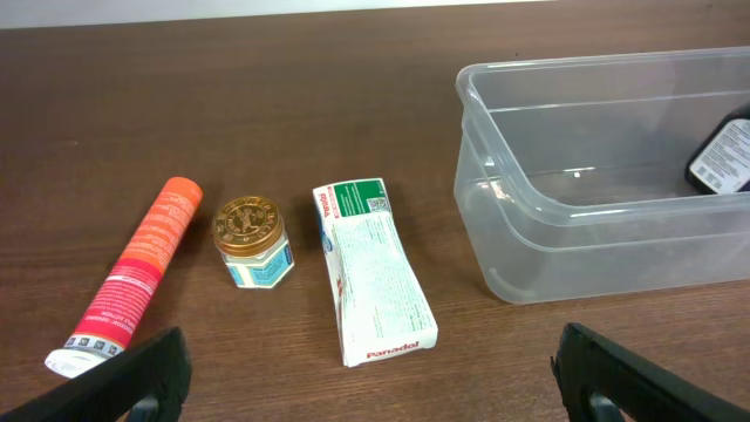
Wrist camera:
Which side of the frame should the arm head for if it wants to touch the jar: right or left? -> Left.
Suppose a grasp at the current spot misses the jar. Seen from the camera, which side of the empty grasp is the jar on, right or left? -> Left.
